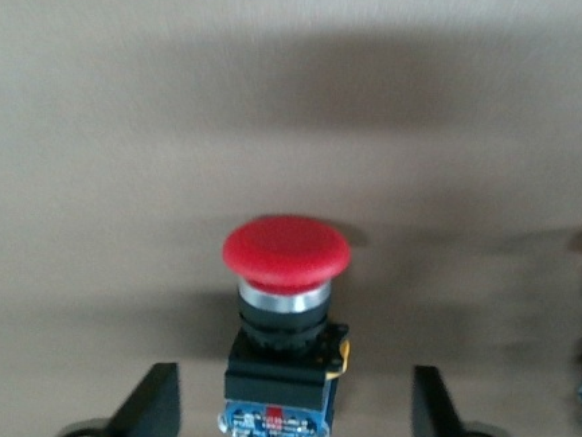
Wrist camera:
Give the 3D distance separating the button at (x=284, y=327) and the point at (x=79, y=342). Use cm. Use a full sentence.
Between the button at (x=284, y=327) and the point at (x=79, y=342), the distance is 9.7 centimeters.

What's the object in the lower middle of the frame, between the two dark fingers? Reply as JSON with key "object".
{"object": "push button switch"}

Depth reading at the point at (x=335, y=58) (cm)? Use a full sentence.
Looking through the camera, the point at (x=335, y=58) is about 16.2 centimeters away.

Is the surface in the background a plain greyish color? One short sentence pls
Yes, the background surface is plain and greyish.

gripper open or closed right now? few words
Open, fingers apart

